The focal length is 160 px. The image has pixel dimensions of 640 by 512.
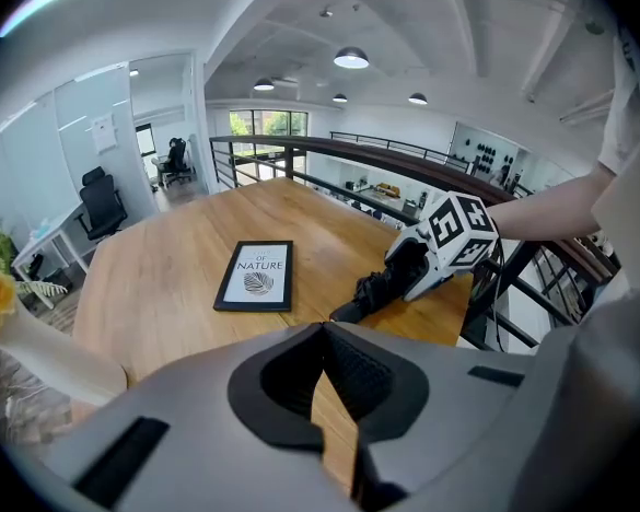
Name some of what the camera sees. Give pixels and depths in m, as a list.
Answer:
- umbrella (375, 290): 0.298 m

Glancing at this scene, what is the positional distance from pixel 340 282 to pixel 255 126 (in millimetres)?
6945

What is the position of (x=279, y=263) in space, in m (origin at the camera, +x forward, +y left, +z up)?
(0.388, 0.097, -0.018)

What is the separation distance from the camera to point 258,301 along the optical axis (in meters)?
0.309

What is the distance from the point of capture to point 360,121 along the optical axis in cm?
565.3

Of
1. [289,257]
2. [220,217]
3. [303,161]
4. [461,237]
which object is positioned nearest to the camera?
[461,237]

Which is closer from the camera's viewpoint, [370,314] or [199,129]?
[370,314]

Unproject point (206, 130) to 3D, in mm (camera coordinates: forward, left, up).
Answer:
(1788, 1722, 1871)

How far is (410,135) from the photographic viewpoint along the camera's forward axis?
4815 mm

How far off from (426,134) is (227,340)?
7.341 meters

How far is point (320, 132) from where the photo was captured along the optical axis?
655.2 cm

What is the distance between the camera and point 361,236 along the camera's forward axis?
51.0 centimetres

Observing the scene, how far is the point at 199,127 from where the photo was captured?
168.6 centimetres

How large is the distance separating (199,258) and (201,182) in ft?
11.026

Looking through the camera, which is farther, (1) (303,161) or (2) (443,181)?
(1) (303,161)

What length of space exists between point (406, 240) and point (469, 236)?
144mm

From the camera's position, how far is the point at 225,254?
15.94 inches

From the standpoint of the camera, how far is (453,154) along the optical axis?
444.1cm
